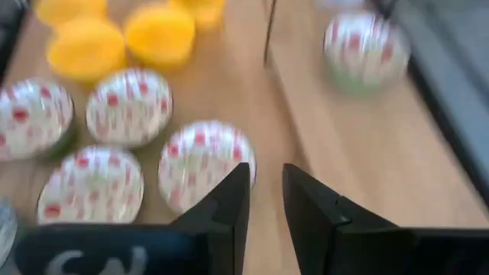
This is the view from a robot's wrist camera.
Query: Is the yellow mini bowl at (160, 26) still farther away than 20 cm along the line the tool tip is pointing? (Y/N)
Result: Y
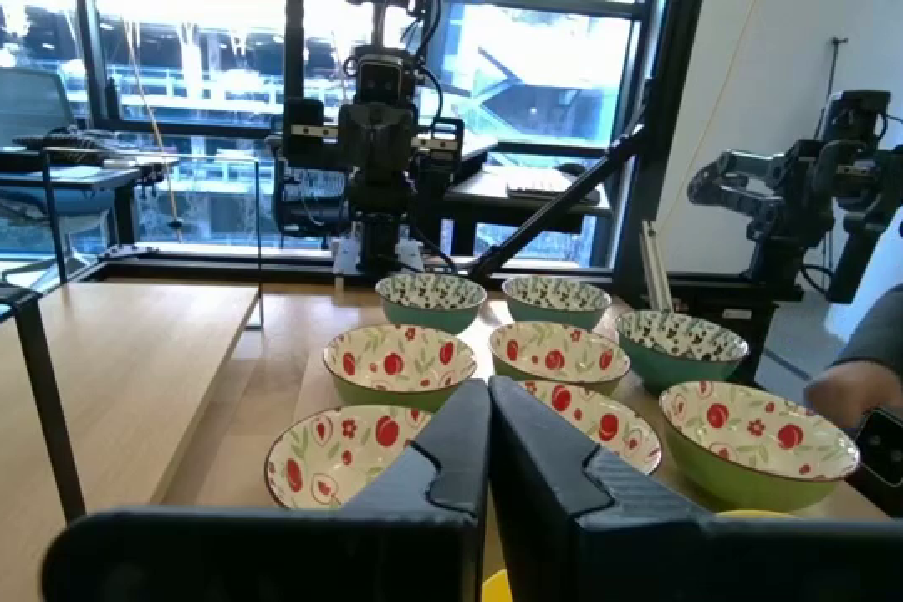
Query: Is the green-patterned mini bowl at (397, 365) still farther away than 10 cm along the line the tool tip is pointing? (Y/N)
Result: Y
